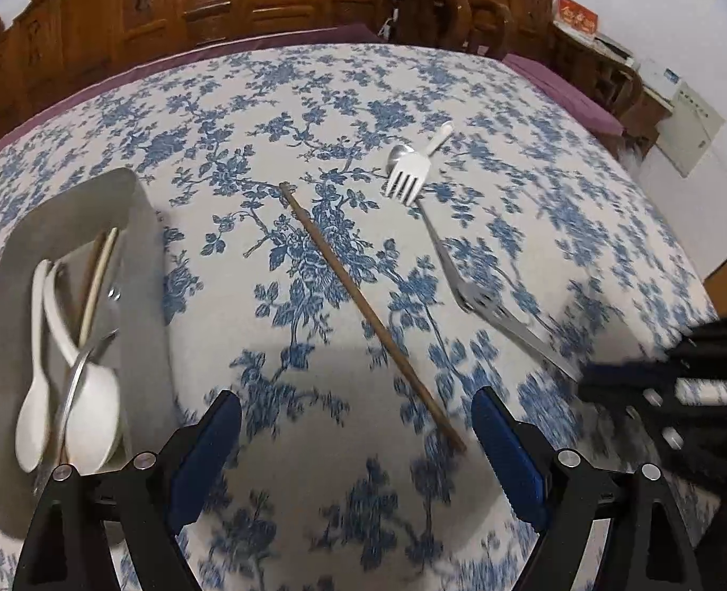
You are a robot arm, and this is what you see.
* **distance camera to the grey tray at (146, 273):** 14.8 cm
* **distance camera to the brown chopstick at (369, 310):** 18.0 cm
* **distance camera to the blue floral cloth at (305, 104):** 30.0 cm
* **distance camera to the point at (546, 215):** 24.8 cm
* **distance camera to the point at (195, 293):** 17.5 cm
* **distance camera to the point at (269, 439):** 14.1 cm
